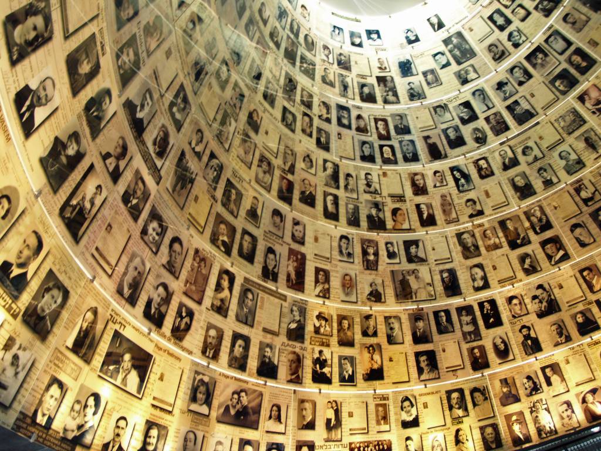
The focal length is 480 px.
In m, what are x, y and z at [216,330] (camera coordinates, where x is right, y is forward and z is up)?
(-1.84, 10.58, -2.31)

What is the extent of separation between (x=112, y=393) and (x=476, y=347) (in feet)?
31.5

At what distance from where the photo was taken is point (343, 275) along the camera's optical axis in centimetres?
1429

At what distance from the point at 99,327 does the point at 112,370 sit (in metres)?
0.76

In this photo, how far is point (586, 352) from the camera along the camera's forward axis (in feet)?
39.5

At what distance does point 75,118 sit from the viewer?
7.37 metres

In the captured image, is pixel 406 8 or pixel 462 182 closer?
pixel 462 182

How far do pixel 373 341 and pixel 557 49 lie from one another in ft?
38.3

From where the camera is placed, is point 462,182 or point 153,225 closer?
point 153,225

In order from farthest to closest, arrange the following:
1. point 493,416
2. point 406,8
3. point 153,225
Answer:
point 406,8 → point 493,416 → point 153,225

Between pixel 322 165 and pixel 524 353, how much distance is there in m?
8.24

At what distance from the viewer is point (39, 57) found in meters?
6.43

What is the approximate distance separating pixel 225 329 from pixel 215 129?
16.8 feet

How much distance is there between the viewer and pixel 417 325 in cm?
1382

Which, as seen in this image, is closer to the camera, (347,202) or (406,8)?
(347,202)

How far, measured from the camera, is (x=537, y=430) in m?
11.4

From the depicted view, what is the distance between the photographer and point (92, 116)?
7879 millimetres

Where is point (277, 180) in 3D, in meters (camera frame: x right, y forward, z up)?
(-0.68, 14.42, 1.35)

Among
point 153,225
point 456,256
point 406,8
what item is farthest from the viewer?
point 406,8

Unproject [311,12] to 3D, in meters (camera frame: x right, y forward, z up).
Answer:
(0.45, 18.81, 8.36)

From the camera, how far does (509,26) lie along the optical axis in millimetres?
17375

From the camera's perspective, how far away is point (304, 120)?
16391mm

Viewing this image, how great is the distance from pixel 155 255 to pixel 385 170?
32.2 feet
